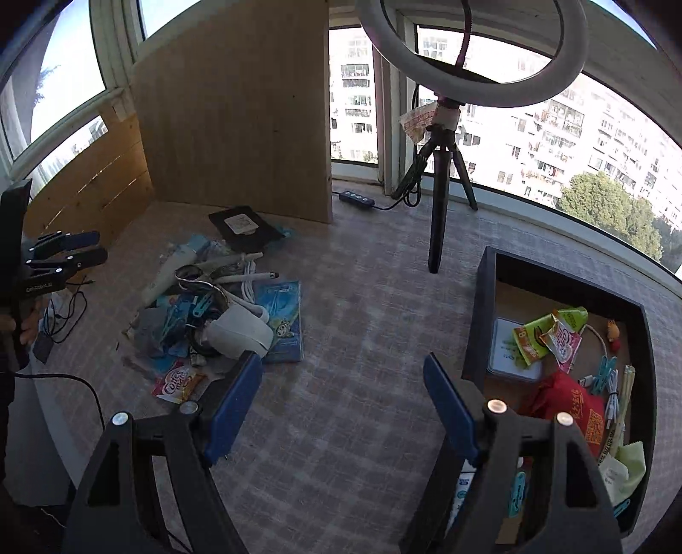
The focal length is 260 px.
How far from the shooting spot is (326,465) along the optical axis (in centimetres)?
20.7

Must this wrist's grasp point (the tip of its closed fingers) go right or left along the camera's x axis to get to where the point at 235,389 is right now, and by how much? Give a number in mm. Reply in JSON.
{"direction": "left", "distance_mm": 40}

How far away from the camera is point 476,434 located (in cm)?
6.1

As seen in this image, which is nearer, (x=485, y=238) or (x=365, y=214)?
(x=485, y=238)

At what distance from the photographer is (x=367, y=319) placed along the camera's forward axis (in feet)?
0.994

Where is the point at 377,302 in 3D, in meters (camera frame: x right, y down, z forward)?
(0.043, 0.022, 0.317)

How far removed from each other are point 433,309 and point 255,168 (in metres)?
0.357

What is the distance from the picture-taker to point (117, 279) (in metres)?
0.401

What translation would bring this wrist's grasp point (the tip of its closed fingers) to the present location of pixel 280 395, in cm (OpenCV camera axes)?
(-6.6, 8.1, 12.6)

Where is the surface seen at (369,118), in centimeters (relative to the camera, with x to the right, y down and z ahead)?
(5.0, -30.0, 40.6)

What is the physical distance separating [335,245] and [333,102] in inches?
11.13

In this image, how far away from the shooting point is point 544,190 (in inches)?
14.06

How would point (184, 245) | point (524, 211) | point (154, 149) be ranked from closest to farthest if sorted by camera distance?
point (184, 245)
point (524, 211)
point (154, 149)

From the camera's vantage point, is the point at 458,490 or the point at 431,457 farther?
the point at 431,457

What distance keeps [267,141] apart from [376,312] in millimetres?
307

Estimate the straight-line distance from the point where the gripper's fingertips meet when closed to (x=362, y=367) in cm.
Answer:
14.9

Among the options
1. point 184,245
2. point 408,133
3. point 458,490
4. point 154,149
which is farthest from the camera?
point 154,149

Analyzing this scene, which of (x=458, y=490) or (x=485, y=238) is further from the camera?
(x=485, y=238)

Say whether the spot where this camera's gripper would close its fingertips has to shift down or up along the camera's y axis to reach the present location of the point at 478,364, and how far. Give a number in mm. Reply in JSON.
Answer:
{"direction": "down", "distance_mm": 36}

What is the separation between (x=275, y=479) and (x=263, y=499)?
0.028 m

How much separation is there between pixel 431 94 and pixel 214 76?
1.202 ft

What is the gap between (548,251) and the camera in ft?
1.123

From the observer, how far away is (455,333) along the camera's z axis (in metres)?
0.280

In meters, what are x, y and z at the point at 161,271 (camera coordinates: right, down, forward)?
(-0.270, -0.018, 0.326)

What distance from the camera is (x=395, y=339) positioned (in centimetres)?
28.4

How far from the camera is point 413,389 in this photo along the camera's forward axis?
9.70 inches

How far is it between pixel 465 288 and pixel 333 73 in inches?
16.54
